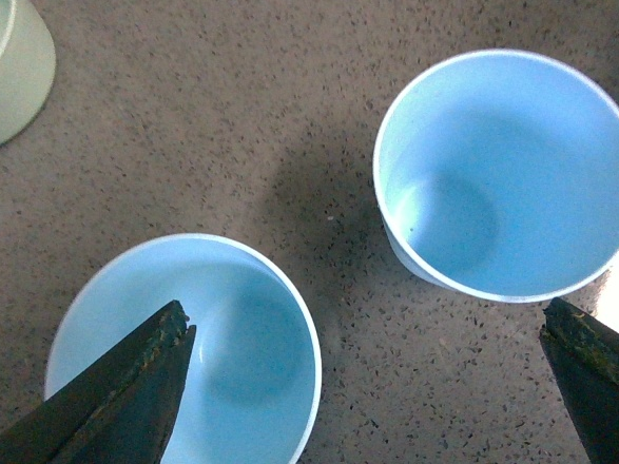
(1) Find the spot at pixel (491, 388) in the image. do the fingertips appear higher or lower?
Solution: Higher
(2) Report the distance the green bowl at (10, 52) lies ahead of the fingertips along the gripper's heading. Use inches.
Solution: 5.3 in
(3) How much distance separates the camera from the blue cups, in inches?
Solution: 6.9 in
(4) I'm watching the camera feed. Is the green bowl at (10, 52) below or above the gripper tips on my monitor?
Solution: Above
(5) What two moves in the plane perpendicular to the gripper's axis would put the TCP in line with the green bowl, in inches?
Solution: 6.1 in to the left and 1.5 in up
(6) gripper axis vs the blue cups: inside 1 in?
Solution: No
